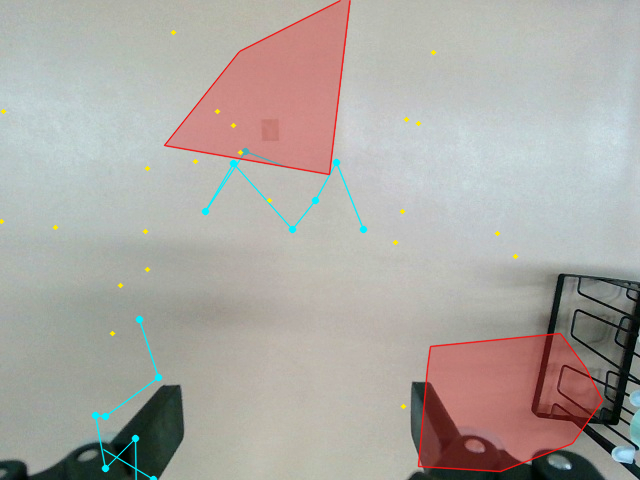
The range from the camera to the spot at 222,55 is 529 mm.
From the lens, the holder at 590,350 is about 595 mm away.
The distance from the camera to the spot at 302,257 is 569 mm.
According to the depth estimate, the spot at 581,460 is 95 mm from the camera.
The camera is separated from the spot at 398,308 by 581 mm.
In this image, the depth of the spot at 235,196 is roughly 556 mm.
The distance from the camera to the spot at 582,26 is 532 mm.
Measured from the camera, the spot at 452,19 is 528 mm away.
